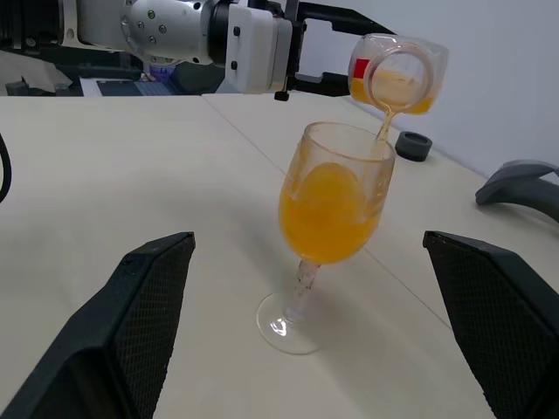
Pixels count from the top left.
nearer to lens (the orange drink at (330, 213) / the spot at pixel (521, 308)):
the spot at pixel (521, 308)
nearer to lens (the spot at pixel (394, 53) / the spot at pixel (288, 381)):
the spot at pixel (394, 53)
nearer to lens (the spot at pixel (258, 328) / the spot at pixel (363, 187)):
the spot at pixel (363, 187)
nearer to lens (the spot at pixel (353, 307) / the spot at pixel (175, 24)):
the spot at pixel (175, 24)
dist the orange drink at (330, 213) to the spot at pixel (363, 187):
2.6 cm
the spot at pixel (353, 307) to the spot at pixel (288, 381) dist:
9.9 cm
